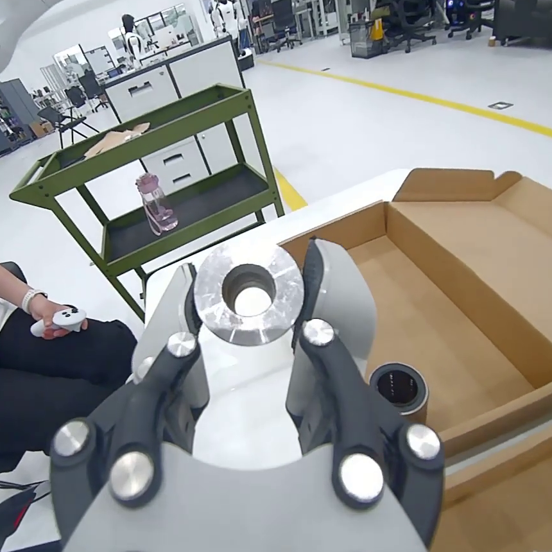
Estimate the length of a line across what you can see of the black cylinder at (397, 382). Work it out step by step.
Actual size ~ 5.2 cm
Edges: (380, 366), (426, 408)
Size in the image = sqrt((426 - 380)**2 + (408 - 366)**2) = 62 px
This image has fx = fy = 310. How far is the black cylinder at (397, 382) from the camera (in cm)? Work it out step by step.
Depth = focal length * actual size / size in the image = 310 * 5.2 / 62 = 26.0 cm
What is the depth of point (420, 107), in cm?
221.7
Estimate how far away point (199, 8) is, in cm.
506.7
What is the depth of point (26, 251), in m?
2.337
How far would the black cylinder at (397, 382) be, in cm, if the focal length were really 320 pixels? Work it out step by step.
Depth = focal length * actual size / size in the image = 320 * 5.2 / 62 = 26.8 cm
